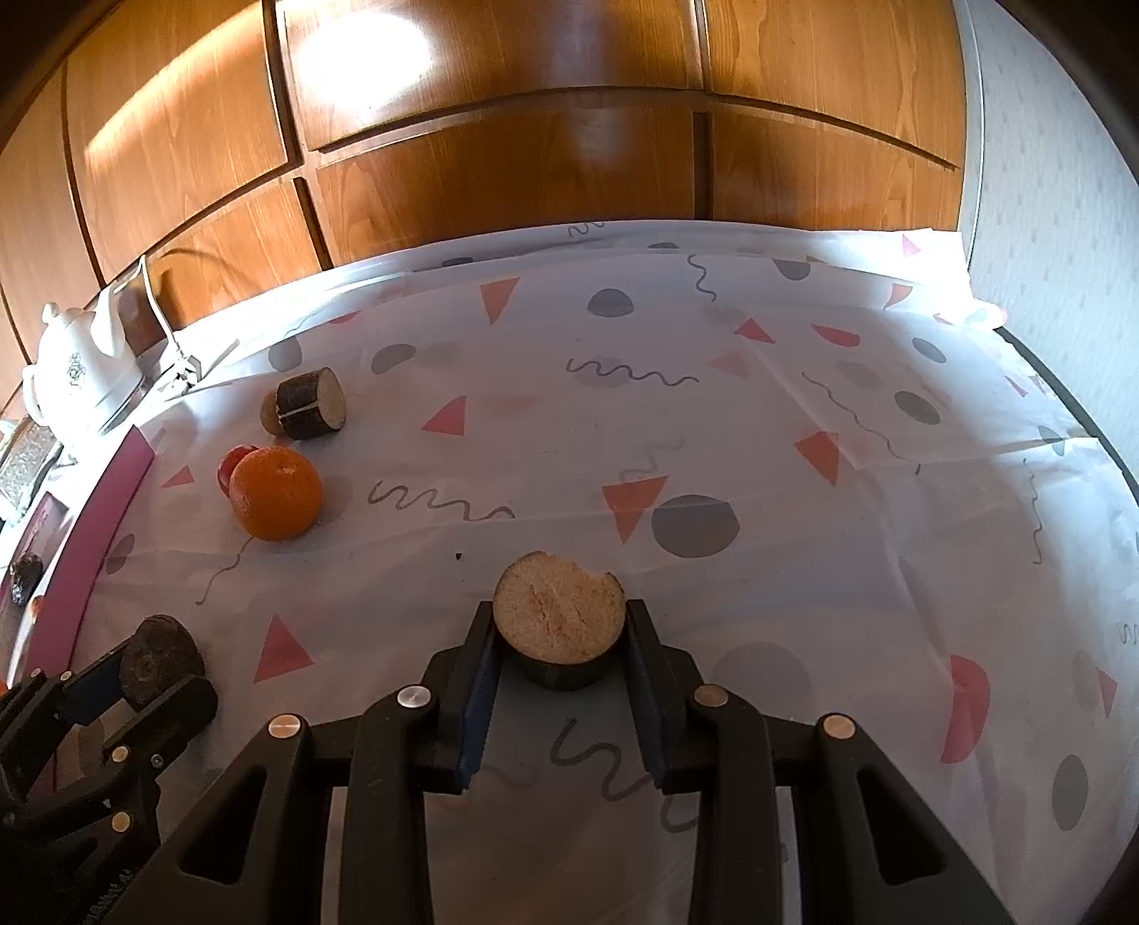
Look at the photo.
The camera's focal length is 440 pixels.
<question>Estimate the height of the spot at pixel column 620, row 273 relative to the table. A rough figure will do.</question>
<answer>roughly 24 mm</answer>
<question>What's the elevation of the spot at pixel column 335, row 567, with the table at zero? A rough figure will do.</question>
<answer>roughly 0 mm</answer>
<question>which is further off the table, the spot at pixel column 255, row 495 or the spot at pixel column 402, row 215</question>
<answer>the spot at pixel column 402, row 215</answer>
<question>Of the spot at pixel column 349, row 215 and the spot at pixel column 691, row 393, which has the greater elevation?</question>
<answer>the spot at pixel column 349, row 215</answer>
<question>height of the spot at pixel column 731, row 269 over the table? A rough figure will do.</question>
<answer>roughly 27 mm</answer>
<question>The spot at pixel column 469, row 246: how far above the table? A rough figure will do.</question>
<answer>roughly 24 mm</answer>
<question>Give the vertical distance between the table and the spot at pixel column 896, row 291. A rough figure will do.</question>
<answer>roughly 24 mm</answer>
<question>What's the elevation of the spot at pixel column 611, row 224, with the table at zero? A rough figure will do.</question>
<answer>roughly 31 mm</answer>
